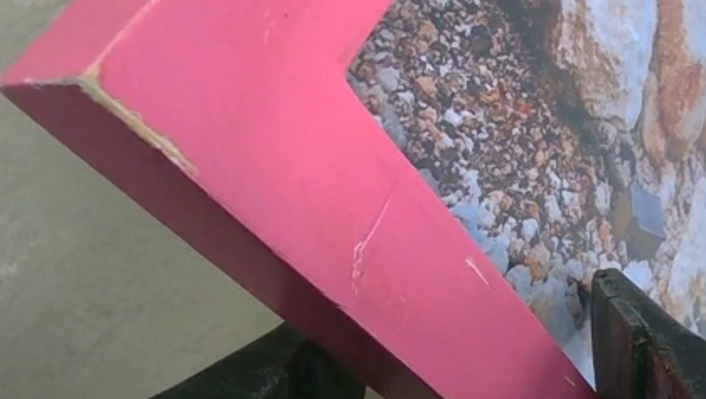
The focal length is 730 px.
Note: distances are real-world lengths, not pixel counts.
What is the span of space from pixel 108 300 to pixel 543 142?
0.163 metres

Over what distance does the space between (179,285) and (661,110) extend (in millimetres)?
162

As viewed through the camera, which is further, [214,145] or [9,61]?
[9,61]

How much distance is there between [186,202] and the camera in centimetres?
8.5

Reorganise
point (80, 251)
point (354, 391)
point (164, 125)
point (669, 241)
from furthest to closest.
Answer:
1. point (80, 251)
2. point (669, 241)
3. point (354, 391)
4. point (164, 125)

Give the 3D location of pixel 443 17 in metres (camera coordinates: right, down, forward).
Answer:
(0.014, -0.028, 0.112)

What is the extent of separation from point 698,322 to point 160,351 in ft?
0.538

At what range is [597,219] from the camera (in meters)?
0.147

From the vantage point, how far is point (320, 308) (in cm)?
9.7

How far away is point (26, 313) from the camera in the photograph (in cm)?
23.9

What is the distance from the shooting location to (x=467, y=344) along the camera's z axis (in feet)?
0.364

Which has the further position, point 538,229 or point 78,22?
point 538,229

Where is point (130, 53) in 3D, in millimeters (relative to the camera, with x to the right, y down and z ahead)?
(-21, -14, 76)

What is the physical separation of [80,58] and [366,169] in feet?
0.122

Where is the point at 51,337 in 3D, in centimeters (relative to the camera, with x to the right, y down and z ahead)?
(-8.9, 4.2, 23.9)

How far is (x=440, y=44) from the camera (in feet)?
0.368

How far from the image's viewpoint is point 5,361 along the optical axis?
23.4 cm

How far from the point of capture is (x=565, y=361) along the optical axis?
130 mm

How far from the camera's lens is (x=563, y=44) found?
5.41 inches

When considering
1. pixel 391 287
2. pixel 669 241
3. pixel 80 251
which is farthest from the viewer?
pixel 80 251

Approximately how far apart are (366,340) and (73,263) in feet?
0.556

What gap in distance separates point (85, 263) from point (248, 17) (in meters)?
0.180

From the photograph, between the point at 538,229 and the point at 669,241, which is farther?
the point at 669,241
